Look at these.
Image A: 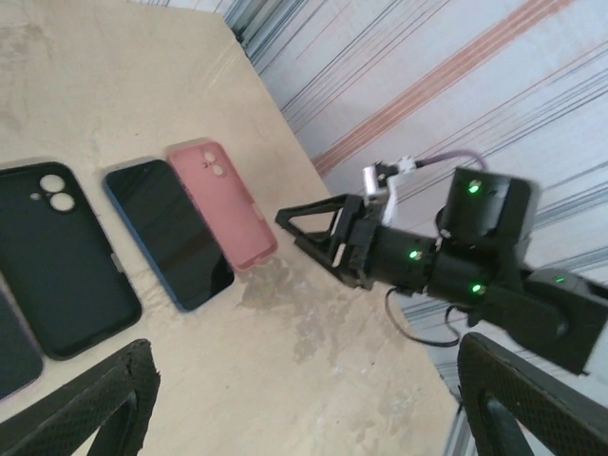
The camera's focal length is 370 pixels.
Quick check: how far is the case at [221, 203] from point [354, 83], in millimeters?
The distance from the case at [221, 203] to point [354, 83] is 290 mm.
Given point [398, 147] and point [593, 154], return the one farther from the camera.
Between point [398, 147] and point [593, 154], the greater distance from the camera belongs to point [398, 147].
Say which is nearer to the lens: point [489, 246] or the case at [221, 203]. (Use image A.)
Of the two, point [489, 246] and the case at [221, 203], the one nearest the camera is point [489, 246].
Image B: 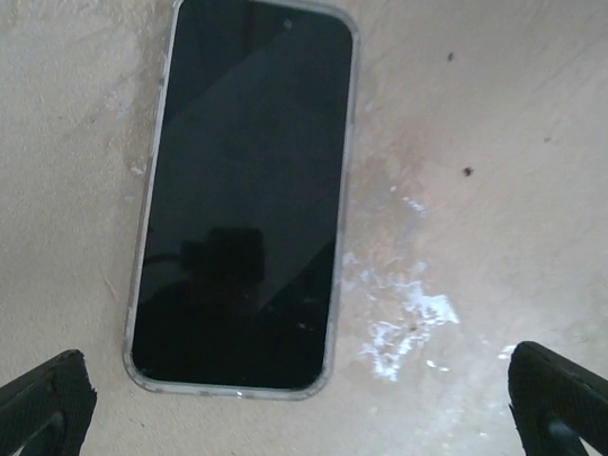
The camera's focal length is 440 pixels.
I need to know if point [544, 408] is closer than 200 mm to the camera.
Yes
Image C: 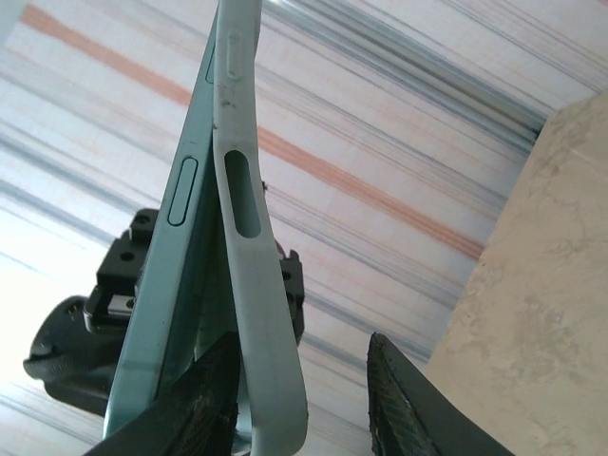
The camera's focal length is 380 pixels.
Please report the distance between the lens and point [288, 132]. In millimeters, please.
The distance between the lens and point [288, 132] is 700 mm.
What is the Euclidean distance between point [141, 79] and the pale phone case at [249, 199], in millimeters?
The 3D distance between point [141, 79] and the pale phone case at [249, 199] comes to 712 mm.
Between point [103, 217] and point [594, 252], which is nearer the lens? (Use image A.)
Checking point [594, 252] against point [103, 217], the one with less depth is point [103, 217].
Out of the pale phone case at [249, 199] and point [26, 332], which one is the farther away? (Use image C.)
In terms of distance to the camera, between the pale phone case at [249, 199] and point [26, 332] the larger belongs to point [26, 332].
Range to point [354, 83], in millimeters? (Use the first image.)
Measured from the camera, point [354, 83] is 556 mm away.
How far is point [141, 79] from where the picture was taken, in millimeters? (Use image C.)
Point [141, 79] is at a depth of 687 mm.
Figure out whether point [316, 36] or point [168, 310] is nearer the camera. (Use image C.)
In the depth comparison of point [168, 310] and point [316, 36], the closer one is point [168, 310].
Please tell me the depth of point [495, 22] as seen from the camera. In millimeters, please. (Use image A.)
The range from the camera to point [495, 22] is 438 mm.
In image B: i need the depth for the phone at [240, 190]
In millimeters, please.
Measured from the camera, the phone at [240, 190] is 163 mm away.
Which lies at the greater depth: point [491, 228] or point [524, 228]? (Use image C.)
Of the pair point [491, 228] and point [524, 228], the one farther out is point [491, 228].
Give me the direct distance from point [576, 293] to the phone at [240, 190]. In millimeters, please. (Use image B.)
The vector from point [576, 293] to the phone at [240, 190] has a length of 158 mm.
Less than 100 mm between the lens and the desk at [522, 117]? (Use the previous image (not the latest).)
No
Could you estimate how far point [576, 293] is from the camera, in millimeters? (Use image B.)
Seen from the camera, point [576, 293] lies at a depth of 201 mm.
